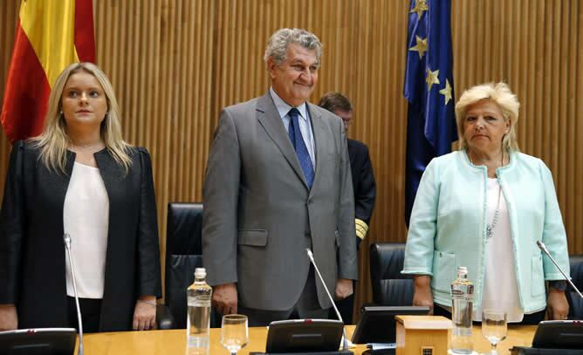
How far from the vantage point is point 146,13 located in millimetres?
4359

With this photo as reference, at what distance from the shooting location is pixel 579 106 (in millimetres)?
4531

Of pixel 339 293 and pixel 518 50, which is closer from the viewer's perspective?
pixel 339 293

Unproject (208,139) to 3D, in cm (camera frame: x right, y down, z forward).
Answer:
(-52, -24, 444)

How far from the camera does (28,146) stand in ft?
8.30

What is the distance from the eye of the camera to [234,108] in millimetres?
2826

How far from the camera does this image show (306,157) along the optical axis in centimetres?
280

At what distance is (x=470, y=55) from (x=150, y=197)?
9.03 ft

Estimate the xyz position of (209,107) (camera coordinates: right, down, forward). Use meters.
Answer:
(-0.51, -0.44, 4.44)

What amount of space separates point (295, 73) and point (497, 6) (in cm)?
240

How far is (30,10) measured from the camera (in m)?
3.72

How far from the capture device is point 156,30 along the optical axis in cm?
437

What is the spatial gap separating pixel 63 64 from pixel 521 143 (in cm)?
287

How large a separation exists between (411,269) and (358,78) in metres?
2.09

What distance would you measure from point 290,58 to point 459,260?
1035mm

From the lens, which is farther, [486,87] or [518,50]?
[518,50]

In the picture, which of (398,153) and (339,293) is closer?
(339,293)

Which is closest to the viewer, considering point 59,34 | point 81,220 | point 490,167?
point 81,220

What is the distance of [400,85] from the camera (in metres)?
4.64

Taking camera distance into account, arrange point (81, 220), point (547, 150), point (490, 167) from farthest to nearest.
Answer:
1. point (547, 150)
2. point (490, 167)
3. point (81, 220)

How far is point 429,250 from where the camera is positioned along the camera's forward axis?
112 inches

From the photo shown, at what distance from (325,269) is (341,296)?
136 mm

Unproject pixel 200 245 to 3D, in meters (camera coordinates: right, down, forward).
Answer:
(-0.43, 0.32, 3.35)
